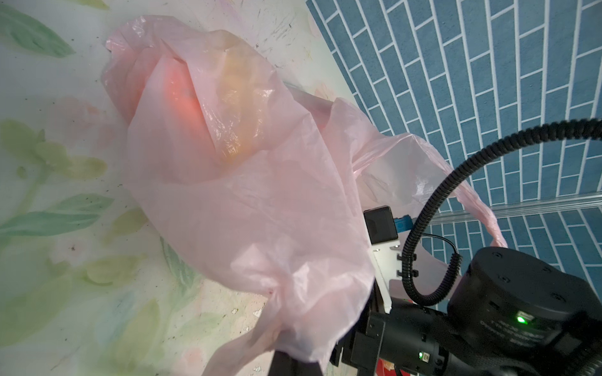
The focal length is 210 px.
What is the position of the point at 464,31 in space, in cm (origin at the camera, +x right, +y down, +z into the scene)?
(35.8, -31.8, 51.3)

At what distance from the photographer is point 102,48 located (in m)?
0.190

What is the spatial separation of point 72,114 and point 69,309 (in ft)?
0.445

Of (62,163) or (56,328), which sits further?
(62,163)

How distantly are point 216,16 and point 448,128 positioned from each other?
67.6 cm

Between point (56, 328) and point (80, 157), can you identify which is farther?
point (80, 157)

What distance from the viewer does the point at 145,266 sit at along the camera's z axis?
17.4 centimetres

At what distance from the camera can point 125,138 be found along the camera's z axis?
18.5cm

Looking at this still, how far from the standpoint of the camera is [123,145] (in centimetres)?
18.3

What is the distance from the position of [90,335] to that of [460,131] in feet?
2.831

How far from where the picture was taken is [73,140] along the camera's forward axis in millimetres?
160

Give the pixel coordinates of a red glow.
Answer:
[180, 95]

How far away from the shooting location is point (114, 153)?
0.177m

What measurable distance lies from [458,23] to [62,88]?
677mm

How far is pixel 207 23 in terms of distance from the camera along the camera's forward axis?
28.5 cm

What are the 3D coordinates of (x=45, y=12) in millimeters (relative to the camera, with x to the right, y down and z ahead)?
(-196, -126, 167)

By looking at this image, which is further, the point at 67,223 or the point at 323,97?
the point at 323,97

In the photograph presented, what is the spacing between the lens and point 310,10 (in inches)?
21.00
